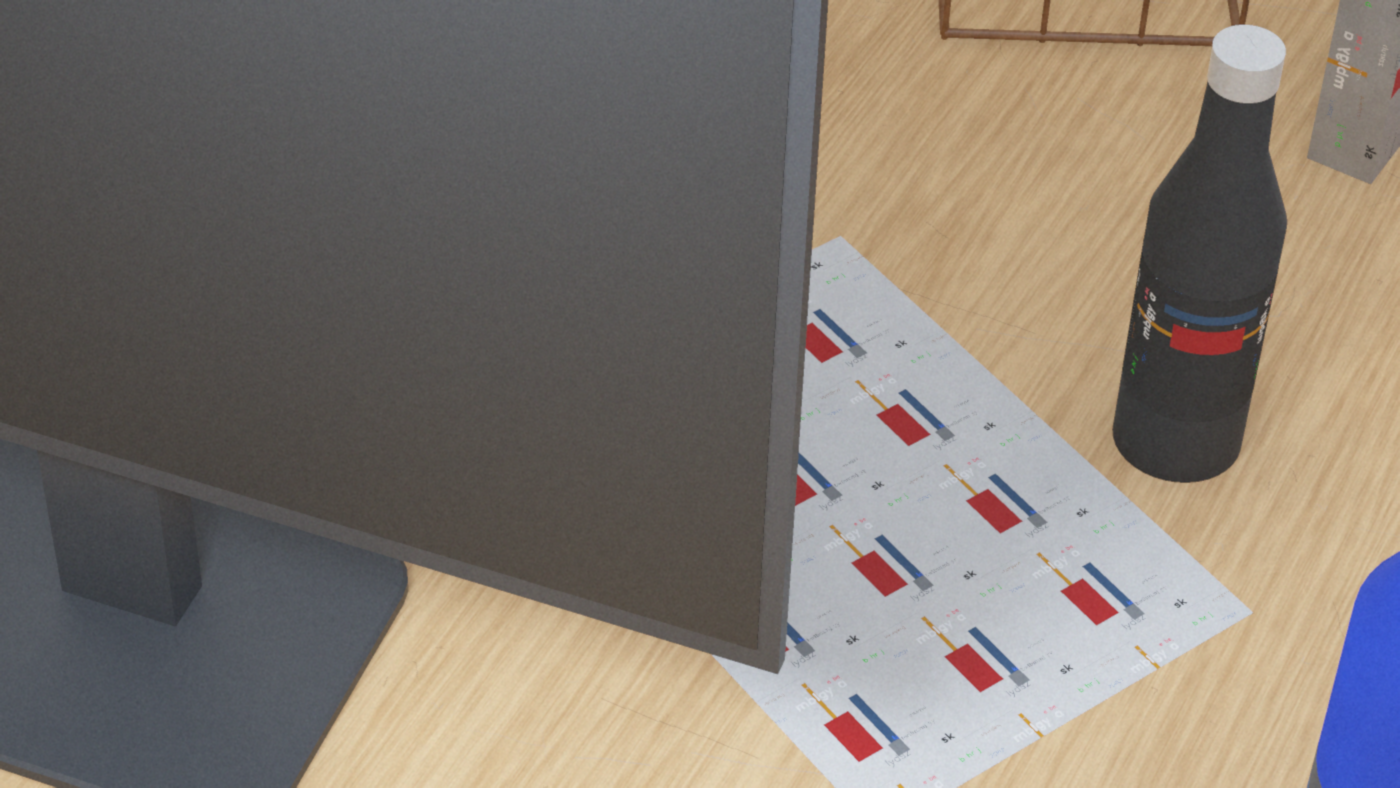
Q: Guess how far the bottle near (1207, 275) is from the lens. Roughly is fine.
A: Its depth is about 5 ft.
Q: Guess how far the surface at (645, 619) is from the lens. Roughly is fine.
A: Its depth is about 4 ft.
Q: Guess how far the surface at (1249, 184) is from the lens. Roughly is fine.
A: Its depth is about 4 ft.
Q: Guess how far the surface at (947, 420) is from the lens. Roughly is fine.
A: Its depth is about 5 ft.
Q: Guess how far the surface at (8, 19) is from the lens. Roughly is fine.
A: Its depth is about 4 ft.
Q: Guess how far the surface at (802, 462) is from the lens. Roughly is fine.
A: Its depth is about 5 ft.
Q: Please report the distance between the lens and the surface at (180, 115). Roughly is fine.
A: The camera is 4 ft from the surface at (180, 115).
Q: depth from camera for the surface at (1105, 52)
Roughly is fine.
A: I'd say 6 ft.
